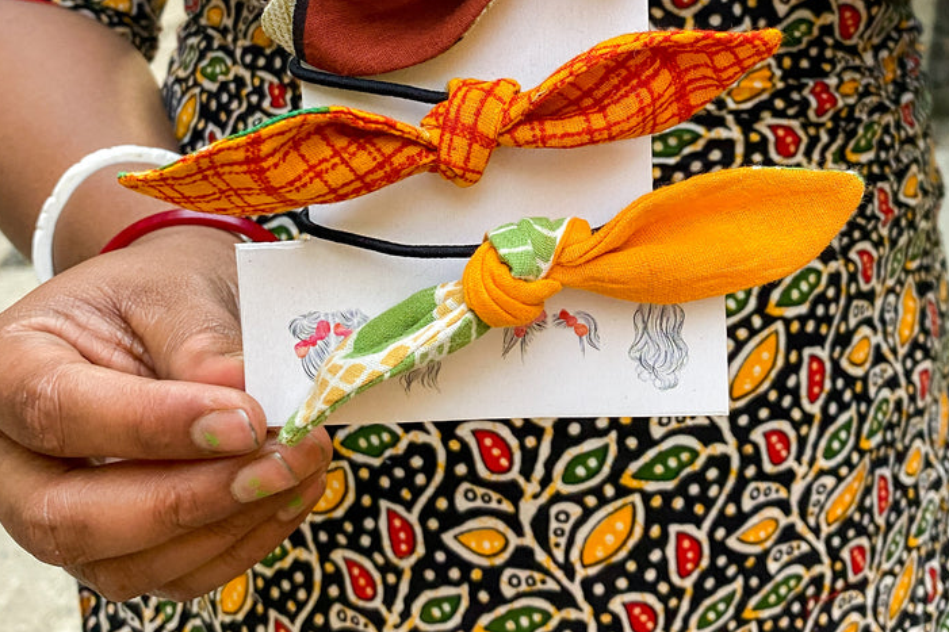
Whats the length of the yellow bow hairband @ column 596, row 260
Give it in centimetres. 14.9 cm
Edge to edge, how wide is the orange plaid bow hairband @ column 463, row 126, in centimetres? 2.4 cm
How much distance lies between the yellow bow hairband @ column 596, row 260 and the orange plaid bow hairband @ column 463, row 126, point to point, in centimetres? 4.5 cm
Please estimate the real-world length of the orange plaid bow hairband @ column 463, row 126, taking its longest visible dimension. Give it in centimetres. 15.5 cm
